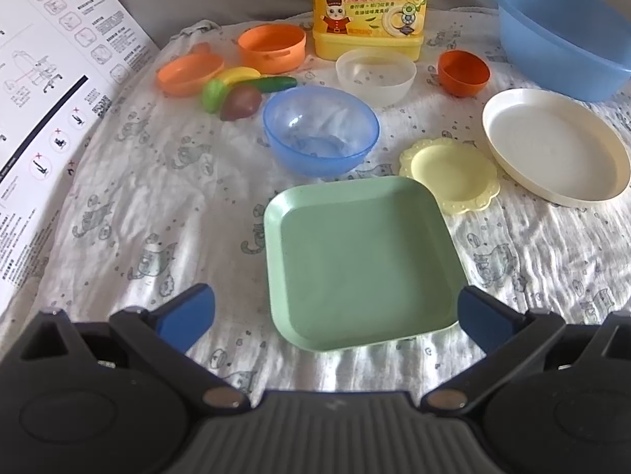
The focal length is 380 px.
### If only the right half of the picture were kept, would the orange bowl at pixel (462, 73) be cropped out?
no

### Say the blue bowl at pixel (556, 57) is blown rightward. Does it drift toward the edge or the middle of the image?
the edge

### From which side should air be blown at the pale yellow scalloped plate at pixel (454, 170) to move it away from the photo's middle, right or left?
left

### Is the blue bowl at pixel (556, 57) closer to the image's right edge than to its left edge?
yes

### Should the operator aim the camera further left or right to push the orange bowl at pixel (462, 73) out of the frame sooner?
left

